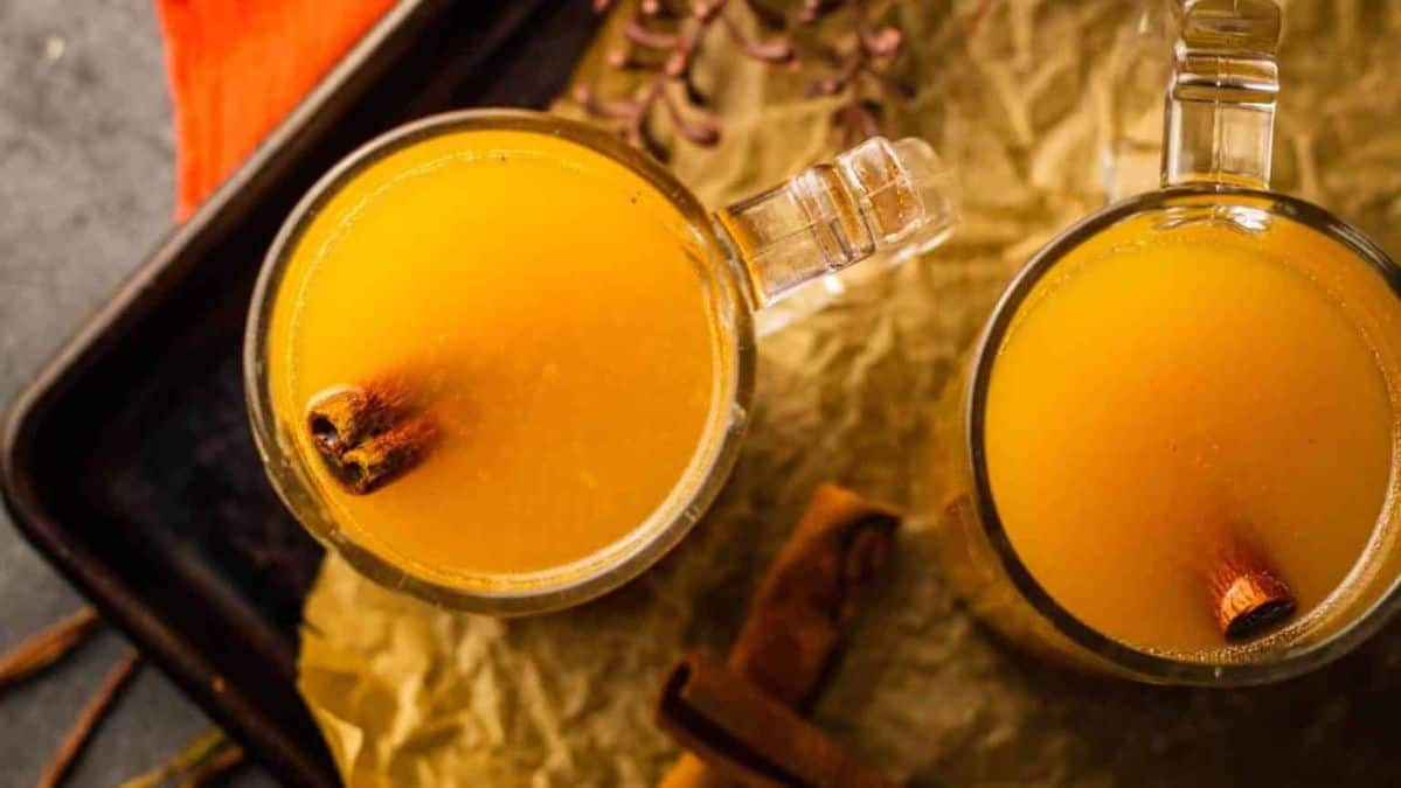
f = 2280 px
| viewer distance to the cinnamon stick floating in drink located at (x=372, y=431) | 14.7 inches |
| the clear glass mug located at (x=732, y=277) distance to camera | 15.1 inches |
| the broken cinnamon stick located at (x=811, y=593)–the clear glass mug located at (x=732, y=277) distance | 2.8 inches |
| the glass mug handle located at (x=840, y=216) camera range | 14.9 inches |
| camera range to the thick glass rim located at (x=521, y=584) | 15.1 inches |
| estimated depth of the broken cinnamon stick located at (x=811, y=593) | 16.7 inches |
